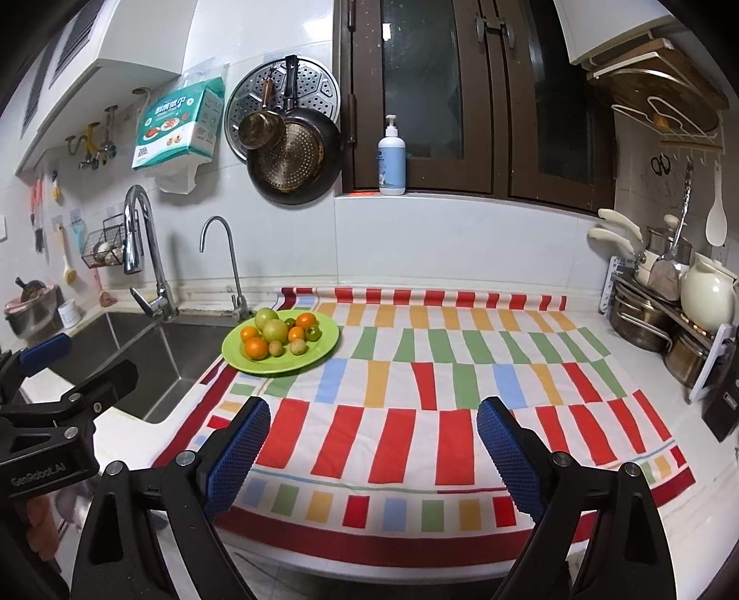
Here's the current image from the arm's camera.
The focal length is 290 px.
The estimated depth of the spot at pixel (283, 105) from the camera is 0.480 meters.
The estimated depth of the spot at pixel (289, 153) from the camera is 0.508 meters.
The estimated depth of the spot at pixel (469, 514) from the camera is 0.220 meters.
